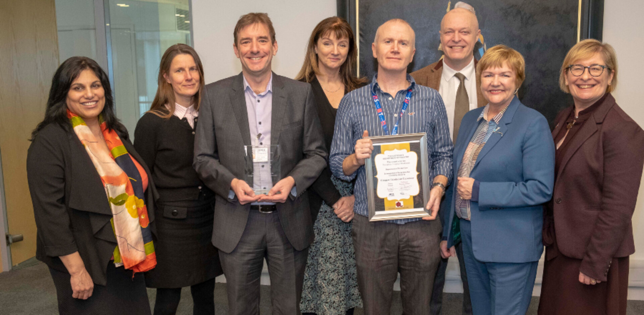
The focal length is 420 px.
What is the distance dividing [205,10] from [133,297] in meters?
2.85

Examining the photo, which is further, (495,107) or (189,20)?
(189,20)

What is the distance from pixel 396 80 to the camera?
84.8 inches

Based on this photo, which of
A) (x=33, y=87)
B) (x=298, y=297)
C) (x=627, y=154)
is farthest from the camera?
(x=33, y=87)

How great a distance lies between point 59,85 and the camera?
6.72 ft

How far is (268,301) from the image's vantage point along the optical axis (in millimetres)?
3879

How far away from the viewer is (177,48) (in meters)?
2.62

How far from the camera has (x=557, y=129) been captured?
2250mm

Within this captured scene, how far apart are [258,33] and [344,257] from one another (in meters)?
1.47

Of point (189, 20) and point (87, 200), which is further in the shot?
point (189, 20)

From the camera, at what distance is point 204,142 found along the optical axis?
87.5 inches

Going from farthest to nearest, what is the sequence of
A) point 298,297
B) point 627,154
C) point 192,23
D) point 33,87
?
point 33,87, point 192,23, point 298,297, point 627,154

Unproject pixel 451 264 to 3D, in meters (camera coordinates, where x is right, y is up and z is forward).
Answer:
(1.23, -1.01, 3.96)

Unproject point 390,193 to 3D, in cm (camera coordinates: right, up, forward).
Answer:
(33, -17, 201)

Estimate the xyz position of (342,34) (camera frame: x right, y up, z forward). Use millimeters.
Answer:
(134, 785, 2664)

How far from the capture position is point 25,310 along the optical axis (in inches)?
145

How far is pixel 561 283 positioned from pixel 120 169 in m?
2.30

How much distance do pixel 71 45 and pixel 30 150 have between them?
12.1 ft

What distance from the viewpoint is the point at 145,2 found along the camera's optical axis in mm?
4496

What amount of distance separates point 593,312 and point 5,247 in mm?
5538

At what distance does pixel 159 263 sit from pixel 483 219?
1852 mm

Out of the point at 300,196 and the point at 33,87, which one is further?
the point at 33,87

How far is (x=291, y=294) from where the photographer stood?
228 cm
